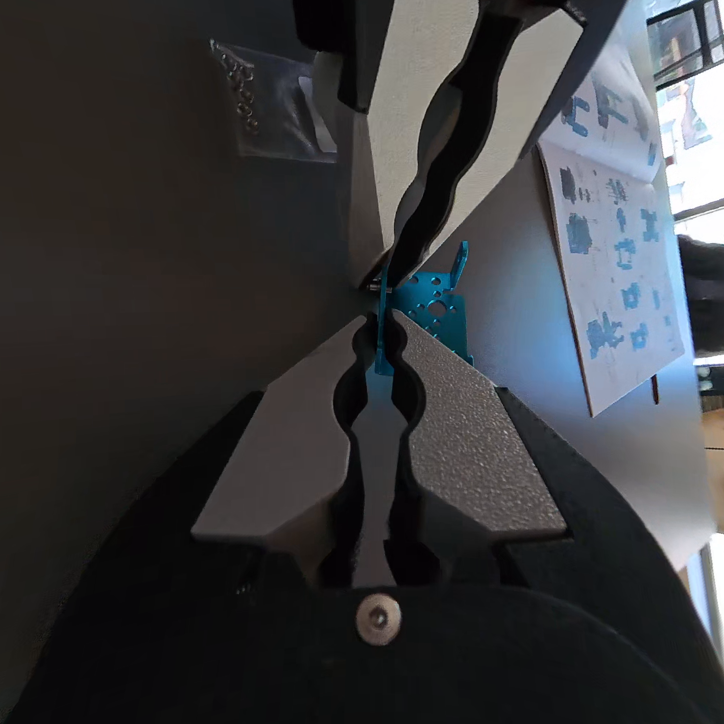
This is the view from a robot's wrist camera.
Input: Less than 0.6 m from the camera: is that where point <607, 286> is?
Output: yes
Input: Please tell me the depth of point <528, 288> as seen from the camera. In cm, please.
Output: 24.3 cm
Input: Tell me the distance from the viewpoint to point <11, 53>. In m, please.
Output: 0.102 m
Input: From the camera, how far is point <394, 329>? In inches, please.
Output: 4.8 in
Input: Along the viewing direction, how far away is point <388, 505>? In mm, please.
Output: 158 mm
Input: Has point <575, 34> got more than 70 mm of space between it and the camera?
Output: yes
